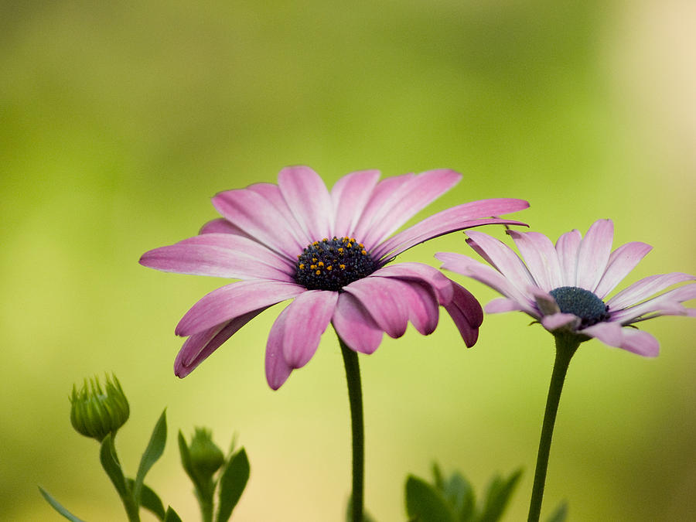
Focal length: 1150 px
required jaw opening for the unopened flower bud at (x=98, y=407):
0.01m
estimated 3D distance, the pink petal at (x=220, y=259) to the dark disc floret at (x=333, y=264):
0.02m
range the unopened flower bud at (x=98, y=407) to the green leaf at (x=151, y=454):
0.01m
the pink daisy flower at (x=322, y=265) len:
0.06m
